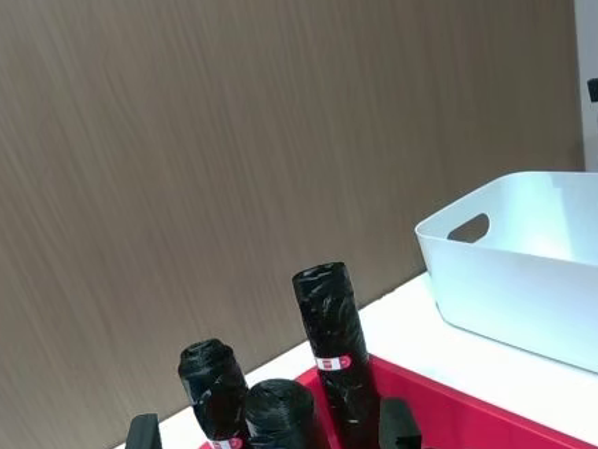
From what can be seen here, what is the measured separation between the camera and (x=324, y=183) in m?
0.65

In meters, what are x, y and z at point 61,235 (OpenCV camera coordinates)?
(-0.229, 0.010, 0.501)

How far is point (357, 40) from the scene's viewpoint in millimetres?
648

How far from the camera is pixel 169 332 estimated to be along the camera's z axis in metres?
0.57

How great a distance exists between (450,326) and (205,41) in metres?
0.41

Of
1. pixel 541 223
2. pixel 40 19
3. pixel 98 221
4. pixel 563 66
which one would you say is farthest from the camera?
pixel 563 66

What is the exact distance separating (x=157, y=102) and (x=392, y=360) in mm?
368

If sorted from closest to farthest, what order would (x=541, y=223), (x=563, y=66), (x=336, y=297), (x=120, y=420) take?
(x=336, y=297) → (x=120, y=420) → (x=541, y=223) → (x=563, y=66)

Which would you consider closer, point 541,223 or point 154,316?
point 154,316

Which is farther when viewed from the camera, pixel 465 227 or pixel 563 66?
pixel 563 66

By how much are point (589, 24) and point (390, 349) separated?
570 millimetres

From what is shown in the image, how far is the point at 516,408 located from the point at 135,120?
441 millimetres

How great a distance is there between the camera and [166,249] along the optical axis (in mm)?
561

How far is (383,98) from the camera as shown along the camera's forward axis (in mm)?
681

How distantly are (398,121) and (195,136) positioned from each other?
10.75 inches

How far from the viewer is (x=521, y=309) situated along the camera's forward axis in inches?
20.62

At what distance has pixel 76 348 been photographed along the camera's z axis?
0.52 meters

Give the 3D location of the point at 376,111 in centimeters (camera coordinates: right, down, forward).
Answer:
(9.3, -13.7, 67.9)

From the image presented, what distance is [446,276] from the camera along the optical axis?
0.59 meters

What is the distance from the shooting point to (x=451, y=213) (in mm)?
642

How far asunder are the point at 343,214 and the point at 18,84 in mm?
388

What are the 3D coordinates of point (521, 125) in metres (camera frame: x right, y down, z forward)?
(0.321, -0.142, 0.820)

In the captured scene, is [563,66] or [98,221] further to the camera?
[563,66]
